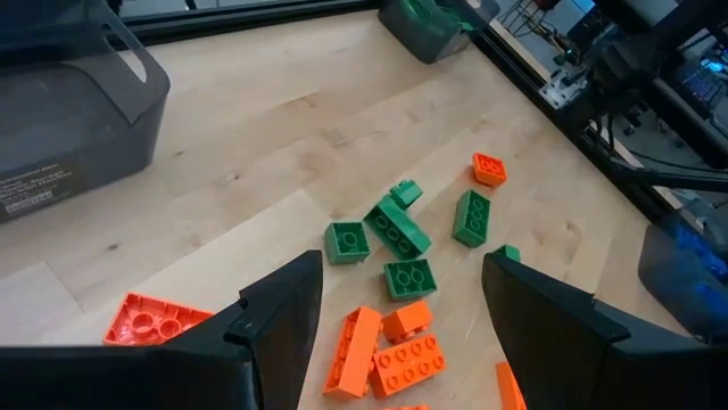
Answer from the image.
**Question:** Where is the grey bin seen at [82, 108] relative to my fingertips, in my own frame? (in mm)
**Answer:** left by 250, then up by 30, then forward by 218

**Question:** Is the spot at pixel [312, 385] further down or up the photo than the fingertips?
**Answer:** down

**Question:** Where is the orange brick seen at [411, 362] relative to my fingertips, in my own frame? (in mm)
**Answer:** right by 25, then down by 165, then forward by 143

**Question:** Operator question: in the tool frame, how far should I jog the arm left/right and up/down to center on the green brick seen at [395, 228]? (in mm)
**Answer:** right by 16, then down by 85

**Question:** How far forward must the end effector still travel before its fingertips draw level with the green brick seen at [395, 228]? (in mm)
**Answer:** 234

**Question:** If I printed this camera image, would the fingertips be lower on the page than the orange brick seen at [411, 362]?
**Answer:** no

